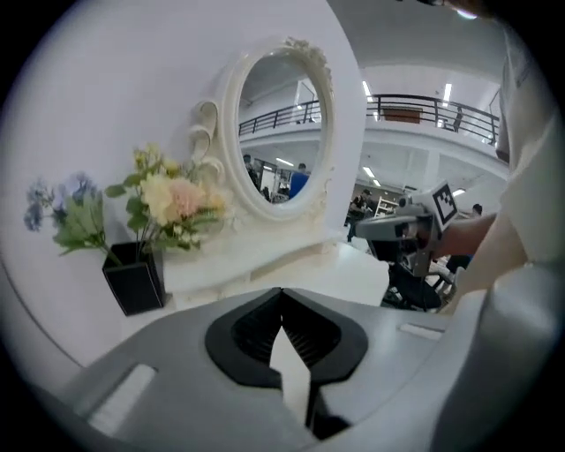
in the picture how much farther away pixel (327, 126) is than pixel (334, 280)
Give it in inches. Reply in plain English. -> Depth difference is 4 inches.
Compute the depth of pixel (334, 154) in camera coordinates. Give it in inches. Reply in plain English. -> The depth is 24 inches.
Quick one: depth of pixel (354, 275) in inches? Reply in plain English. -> Maybe 19 inches.
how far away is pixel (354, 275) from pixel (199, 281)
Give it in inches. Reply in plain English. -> Around 21 inches.
